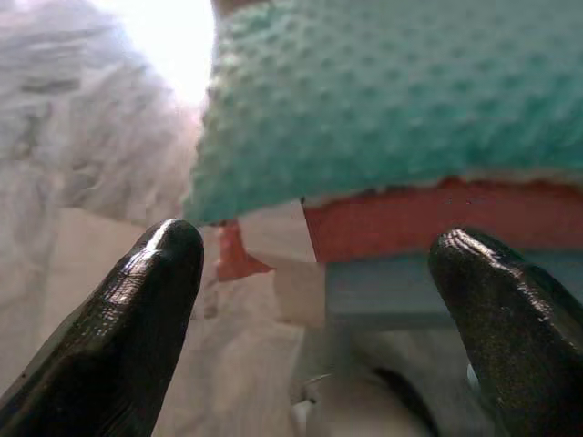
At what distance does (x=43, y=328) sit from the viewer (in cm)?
65.9

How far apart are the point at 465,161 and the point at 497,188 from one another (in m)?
0.05

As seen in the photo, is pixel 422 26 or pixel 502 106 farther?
pixel 422 26

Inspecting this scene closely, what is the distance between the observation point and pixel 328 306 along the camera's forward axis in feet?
1.06

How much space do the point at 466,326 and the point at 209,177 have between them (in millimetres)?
208

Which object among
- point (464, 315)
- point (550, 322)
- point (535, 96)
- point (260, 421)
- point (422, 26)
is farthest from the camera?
point (260, 421)

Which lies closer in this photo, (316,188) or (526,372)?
(526,372)

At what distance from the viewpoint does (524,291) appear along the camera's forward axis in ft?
0.22

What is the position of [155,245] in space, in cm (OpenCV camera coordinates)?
(-3.0, 0.5, 8.1)

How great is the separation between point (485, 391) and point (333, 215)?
20.6cm

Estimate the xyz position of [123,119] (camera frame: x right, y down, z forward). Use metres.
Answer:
(-0.471, -0.280, 1.016)

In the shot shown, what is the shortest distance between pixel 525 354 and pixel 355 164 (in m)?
0.18

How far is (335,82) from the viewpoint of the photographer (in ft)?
0.79

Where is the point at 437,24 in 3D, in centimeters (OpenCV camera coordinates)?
(10.0, -13.8, 25.7)

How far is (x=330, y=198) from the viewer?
0.860ft

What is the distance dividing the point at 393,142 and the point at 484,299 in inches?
6.54

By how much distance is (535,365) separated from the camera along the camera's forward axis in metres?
0.07

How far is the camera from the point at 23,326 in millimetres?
664

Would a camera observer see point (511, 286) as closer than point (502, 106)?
Yes

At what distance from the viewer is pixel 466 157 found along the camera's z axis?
230 millimetres

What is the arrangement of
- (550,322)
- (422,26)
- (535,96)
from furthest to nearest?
(422,26) > (535,96) > (550,322)

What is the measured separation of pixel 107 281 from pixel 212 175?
19.4 cm

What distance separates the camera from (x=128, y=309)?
64 mm
